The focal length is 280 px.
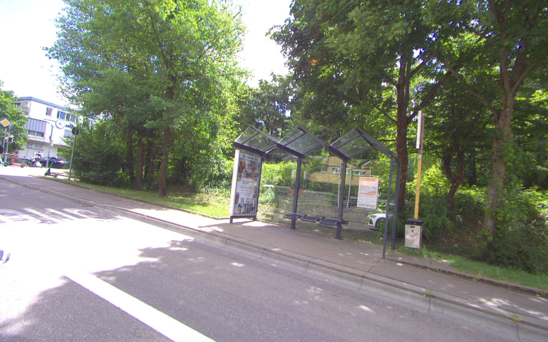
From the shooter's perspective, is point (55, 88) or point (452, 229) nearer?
point (452, 229)

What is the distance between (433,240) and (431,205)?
1.25 metres

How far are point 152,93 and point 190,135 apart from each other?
2.75 m

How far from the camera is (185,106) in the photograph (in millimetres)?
11611

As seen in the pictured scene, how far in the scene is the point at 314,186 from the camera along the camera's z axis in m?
15.0

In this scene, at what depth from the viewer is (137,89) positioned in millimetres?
11156

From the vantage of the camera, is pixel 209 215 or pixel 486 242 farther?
pixel 209 215

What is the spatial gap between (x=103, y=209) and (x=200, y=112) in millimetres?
5944

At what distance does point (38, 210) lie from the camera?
7.53 metres

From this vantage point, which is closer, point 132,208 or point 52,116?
point 132,208

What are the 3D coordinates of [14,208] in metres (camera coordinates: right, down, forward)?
(-6.75, 0.75, 7.31)

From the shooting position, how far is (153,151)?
17119 millimetres

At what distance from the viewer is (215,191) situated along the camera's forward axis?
16476mm

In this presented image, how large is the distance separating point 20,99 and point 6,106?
30.3ft

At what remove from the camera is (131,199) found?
37.6ft

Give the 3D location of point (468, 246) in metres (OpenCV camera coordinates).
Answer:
(6.36, 2.15, 9.27)

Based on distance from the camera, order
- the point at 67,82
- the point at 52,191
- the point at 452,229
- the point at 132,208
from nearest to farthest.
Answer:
the point at 132,208 < the point at 452,229 < the point at 52,191 < the point at 67,82

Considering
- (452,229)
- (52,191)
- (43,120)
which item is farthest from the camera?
(43,120)

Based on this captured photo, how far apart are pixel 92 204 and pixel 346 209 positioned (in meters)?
9.49

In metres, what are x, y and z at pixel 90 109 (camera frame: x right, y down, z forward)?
(-7.32, -2.66, 11.19)

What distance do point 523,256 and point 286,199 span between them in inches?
359

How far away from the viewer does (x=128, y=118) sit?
12568mm

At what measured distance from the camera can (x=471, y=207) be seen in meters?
11.0
